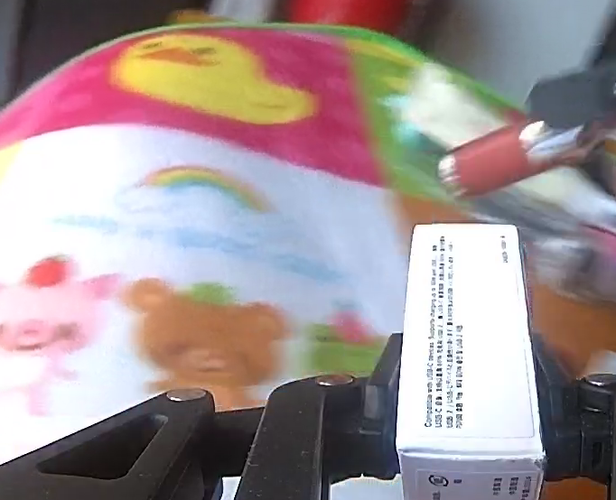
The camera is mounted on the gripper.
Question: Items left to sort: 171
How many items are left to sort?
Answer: 171 items

Question: Which lies at a shorter distance from the camera: the white printed-label box seen at [468, 341] or the spot at pixel [311, 249]?
Answer: The white printed-label box seen at [468, 341].

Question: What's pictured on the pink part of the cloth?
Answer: a yellow duck

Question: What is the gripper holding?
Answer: a small white printed box

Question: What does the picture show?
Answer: A black gripper holds a small white box with printed text in front of a colorful cloth decorated with cartoon animals and a rainbow.

